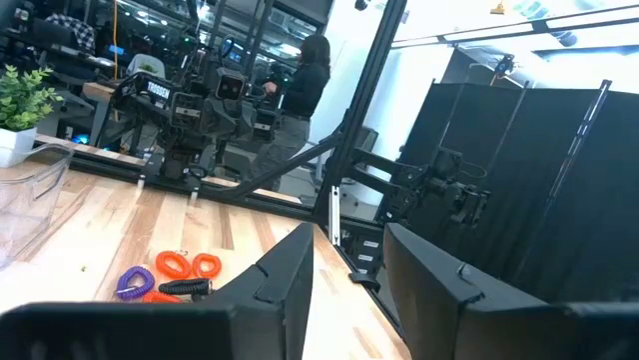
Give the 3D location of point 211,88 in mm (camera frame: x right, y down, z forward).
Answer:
(-198, -169, 578)

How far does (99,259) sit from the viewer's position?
16.44 inches

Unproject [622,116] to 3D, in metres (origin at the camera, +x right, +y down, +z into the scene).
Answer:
(1.488, -0.328, 1.583)

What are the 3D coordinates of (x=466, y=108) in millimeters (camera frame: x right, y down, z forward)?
(1218, -623, 2701)

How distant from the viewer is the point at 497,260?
2054 mm

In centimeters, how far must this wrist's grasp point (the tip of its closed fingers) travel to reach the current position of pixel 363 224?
82.6

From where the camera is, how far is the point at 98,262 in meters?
0.41

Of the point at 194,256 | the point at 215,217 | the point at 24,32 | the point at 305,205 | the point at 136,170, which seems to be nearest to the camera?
the point at 194,256

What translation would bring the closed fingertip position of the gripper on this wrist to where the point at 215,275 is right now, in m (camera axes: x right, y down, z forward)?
(-0.166, 0.116, 0.363)

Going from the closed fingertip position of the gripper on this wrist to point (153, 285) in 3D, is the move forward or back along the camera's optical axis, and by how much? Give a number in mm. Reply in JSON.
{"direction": "forward", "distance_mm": 293}

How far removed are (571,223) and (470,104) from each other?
1.31 meters

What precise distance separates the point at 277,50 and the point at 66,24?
6.670 ft

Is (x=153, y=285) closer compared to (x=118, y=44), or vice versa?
(x=153, y=285)

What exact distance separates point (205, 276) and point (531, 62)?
361.5 centimetres

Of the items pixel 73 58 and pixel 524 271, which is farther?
pixel 73 58

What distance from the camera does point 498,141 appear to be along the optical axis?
228.9 centimetres

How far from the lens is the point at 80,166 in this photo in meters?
0.65

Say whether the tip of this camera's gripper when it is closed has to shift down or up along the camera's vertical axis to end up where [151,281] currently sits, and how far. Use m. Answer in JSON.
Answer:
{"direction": "down", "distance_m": 0.104}

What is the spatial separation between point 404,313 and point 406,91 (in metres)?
4.08

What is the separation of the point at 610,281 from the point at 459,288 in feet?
6.35

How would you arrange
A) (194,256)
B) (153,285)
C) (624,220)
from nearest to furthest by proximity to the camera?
(153,285) < (194,256) < (624,220)

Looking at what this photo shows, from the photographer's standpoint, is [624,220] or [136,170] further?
[624,220]

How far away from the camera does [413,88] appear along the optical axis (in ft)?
12.47

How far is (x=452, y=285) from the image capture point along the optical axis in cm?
6.5

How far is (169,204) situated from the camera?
653 millimetres

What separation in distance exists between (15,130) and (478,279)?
735 millimetres

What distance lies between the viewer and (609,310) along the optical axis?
0.04 metres
